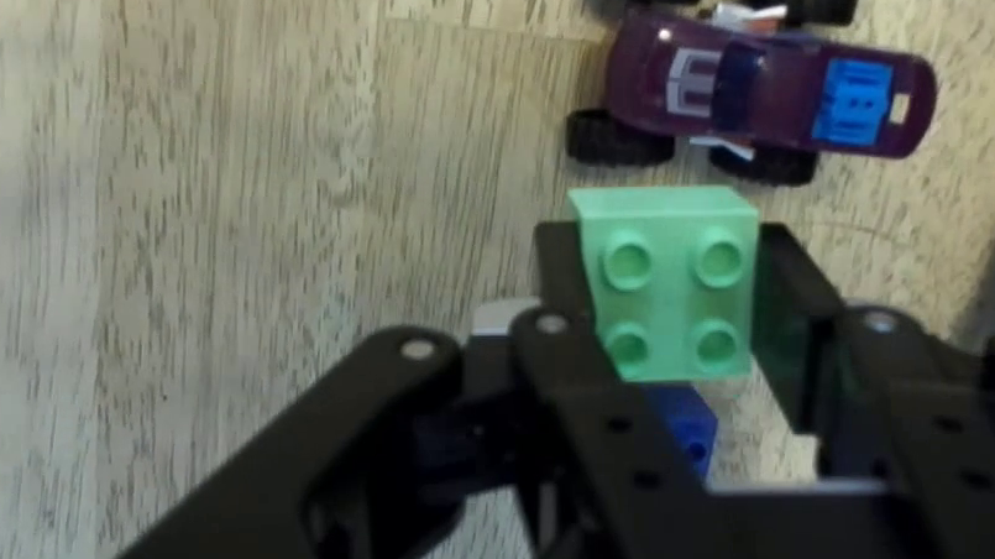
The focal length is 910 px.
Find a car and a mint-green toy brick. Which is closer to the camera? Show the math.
Car: pixel (728, 82), depth ≈ 19.7 cm
Mint-green toy brick: pixel (669, 239), depth ≈ 15.4 cm
Compare the depths: 15.4 < 19.7
Answer: mint-green toy brick
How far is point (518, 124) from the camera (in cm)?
23.8
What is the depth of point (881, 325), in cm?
12.5
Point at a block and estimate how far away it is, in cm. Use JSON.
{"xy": [696, 424], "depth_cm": 25.0}
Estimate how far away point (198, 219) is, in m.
0.229
